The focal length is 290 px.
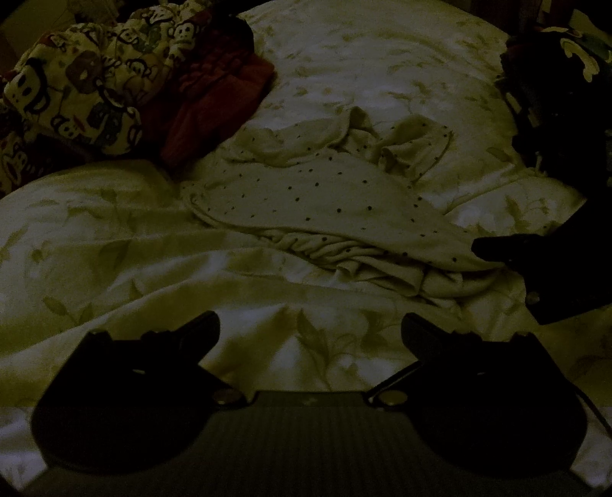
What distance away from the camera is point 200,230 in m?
0.273

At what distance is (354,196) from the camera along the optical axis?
0.962ft

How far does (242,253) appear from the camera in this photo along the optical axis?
262mm

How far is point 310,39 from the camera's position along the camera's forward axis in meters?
0.564

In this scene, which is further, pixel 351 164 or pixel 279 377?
pixel 351 164

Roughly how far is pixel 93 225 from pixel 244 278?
0.155 metres

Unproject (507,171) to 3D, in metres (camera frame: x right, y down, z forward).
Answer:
(0.266, -0.105, 0.315)

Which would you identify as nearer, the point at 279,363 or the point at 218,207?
the point at 279,363

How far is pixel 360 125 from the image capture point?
1.172ft

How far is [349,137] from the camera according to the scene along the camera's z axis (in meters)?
0.340

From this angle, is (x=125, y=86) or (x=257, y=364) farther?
(x=125, y=86)

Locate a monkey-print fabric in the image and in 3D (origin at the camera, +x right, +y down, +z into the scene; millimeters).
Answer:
[96, 80], at (-295, -230, 254)

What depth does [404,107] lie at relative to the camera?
0.365 meters

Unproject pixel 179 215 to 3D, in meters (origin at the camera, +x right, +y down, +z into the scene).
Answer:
(-0.172, -0.044, 0.342)

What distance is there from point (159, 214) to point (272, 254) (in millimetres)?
153

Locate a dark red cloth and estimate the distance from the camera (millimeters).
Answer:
(218, 103), 420 millimeters

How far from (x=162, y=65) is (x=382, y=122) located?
1.204 feet

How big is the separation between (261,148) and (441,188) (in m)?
0.238

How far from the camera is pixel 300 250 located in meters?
0.280
